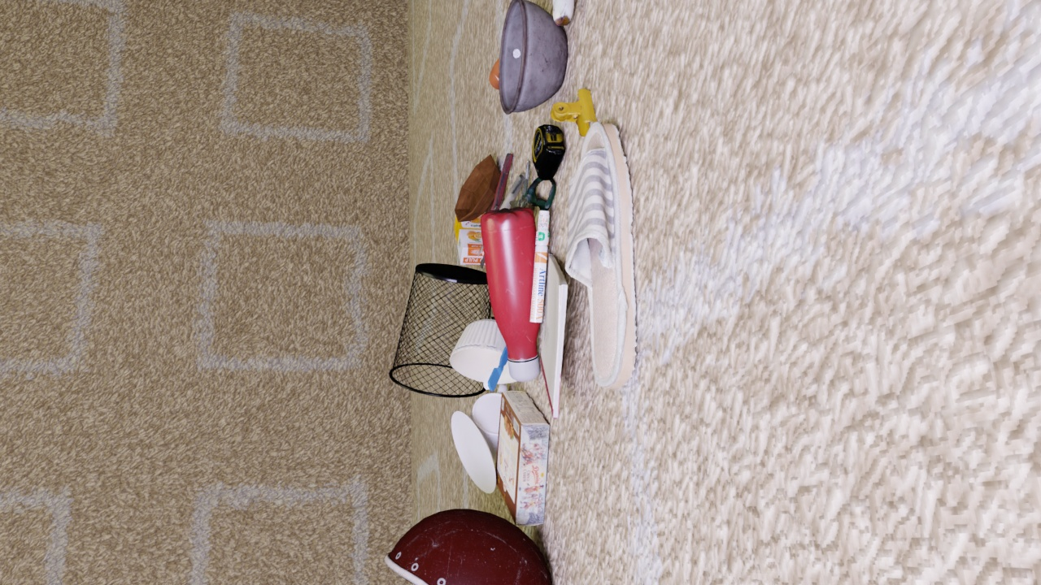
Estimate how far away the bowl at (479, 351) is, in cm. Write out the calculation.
Edges: (466, 325), (515, 381)
Physical size ≈ 11.3 cm
Size in pixels = √((515 − 466)² + (381 − 325)²) = 74 px
Focal length ≈ 750 px
Depth = focal length × physical size / size in pixels = 750 × 11.3 / 74 = 114.5 cm
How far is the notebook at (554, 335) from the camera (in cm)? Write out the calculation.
Edges: (562, 270), (551, 418)
Physical size ≈ 18.0 cm
Size in pixels = √((562 − 551)² + (418 − 270)²) = 148 px
Depth = focal length × physical size / size in pixels = 750 × 18.0 / 148 = 91.2 cm
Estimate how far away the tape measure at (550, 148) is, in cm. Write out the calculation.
Edges: (554, 125), (542, 180)
Physical size ≈ 7.2 cm
Size in pixels = √((554 − 542)² + (180 − 125)²) = 56 px
Depth = focal length × physical size / size in pixels = 750 × 7.2 / 56 = 96.4 cm
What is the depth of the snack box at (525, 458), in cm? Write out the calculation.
Edges: (524, 391), (518, 525)
Physical size ≈ 19.1 cm
Size in pixels = √((524 − 518)² + (525 − 391)²) = 134 px
Depth = focal length × physical size / size in pixels = 750 × 19.1 / 134 = 106.9 cm
